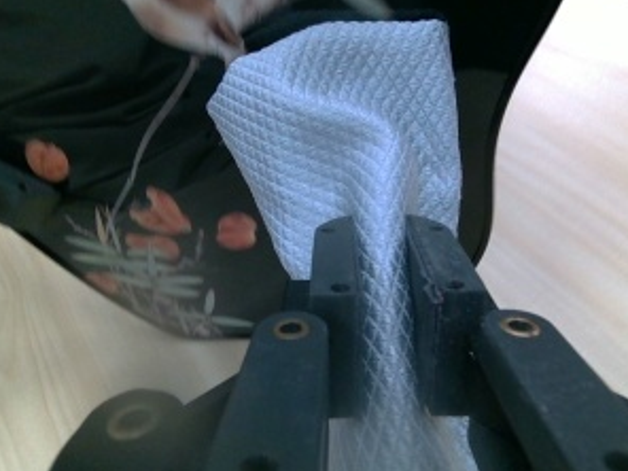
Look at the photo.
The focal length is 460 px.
(1) distance camera the spot at pixel (143, 128)
Solution: Its depth is about 14.8 centimeters.
(2) Calculate the distance from the cloth at (357, 147) to the spot at pixel (304, 24).
Solution: Around 3.0 centimeters.
(3) How far is it from the spot at pixel (283, 232) over to the spot at pixel (32, 75)?
Solution: Just about 8.9 centimeters.
(4) How far apart are the spot at pixel (56, 340) and the spot at pixel (141, 450) in real space, point to point?
Solution: Somewhere around 23.0 centimeters.
